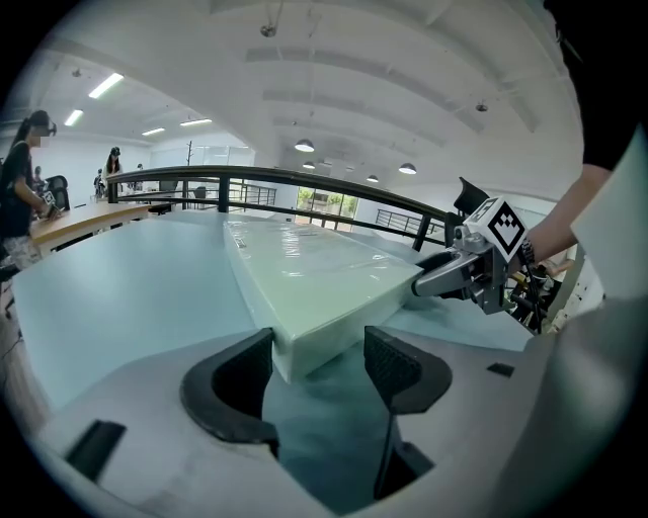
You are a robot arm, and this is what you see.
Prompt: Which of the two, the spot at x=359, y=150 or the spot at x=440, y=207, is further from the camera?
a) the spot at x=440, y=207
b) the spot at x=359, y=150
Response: b) the spot at x=359, y=150

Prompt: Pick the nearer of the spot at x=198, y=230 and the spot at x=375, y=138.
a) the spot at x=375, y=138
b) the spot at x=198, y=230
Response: b) the spot at x=198, y=230

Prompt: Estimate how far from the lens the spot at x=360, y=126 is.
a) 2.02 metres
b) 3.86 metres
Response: b) 3.86 metres

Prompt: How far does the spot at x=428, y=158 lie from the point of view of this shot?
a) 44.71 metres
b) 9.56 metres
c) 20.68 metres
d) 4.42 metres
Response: d) 4.42 metres

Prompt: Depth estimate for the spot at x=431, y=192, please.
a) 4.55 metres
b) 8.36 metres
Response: a) 4.55 metres

